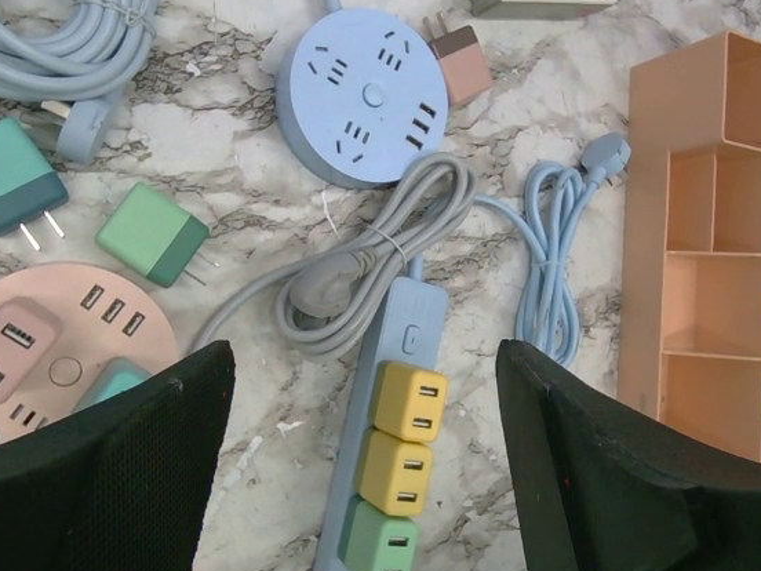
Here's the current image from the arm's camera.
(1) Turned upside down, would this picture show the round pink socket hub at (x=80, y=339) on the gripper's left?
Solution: no
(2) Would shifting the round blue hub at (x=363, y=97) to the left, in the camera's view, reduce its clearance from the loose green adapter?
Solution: yes
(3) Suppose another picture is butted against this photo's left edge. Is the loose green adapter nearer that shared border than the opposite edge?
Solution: yes
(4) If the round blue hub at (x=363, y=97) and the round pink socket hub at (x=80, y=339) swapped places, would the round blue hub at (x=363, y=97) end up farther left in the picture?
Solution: yes
